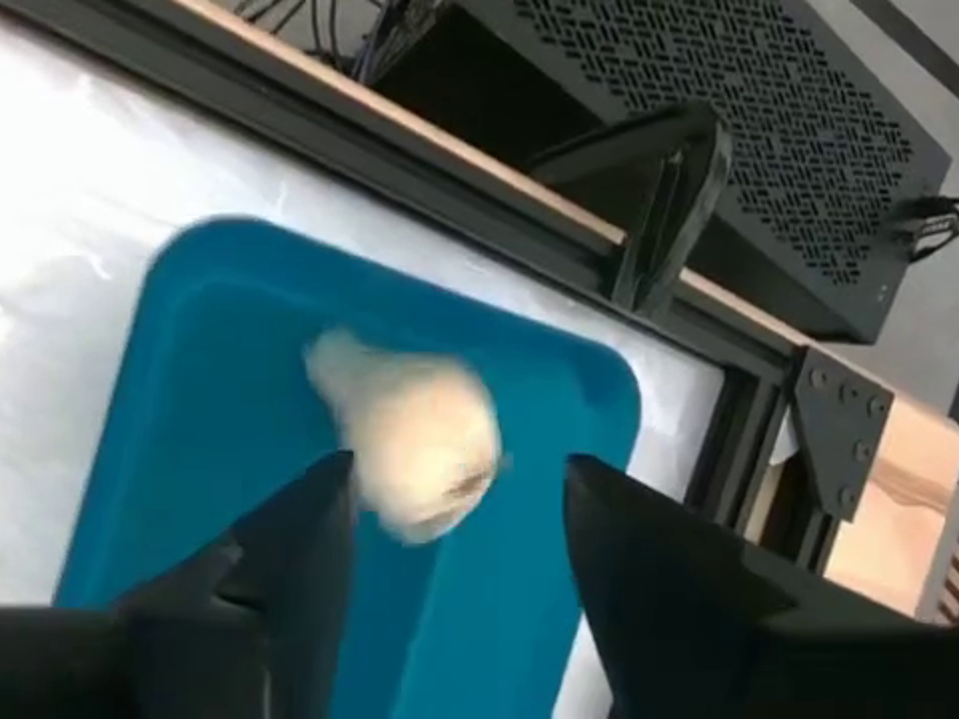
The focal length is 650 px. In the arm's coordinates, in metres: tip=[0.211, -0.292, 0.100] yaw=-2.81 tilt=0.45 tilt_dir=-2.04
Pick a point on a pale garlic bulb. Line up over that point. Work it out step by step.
Pale garlic bulb: pixel (406, 450)
Going straight down, the gripper lands at: (330, 405)
Gap right in the picture ≈ 0.011 m
Gap up in the picture ≈ -0.008 m
Picture right, in the arm's axes = (cos(yaw), sin(yaw)) = (cos(-2.81), sin(-2.81)) = (-0.946, -0.326)
Picture up, in the arm's axes = (-sin(yaw), cos(yaw)) = (0.326, -0.946)
Move = gap right * picture right + gap up * picture up = 0.011 * (-0.946, -0.326) + (-0.008) * (0.326, -0.946) = (-0.013, 0.004) m
Goal = tip + move = (0.211, -0.292) + (-0.013, 0.004) = (0.198, -0.288) m
Distance to move = sqrt((-0.013)^2 + 0.004^2) = 0.014 m
Lined up to begin with (within 0.02 m)? 0.014 < 0.02, so yes
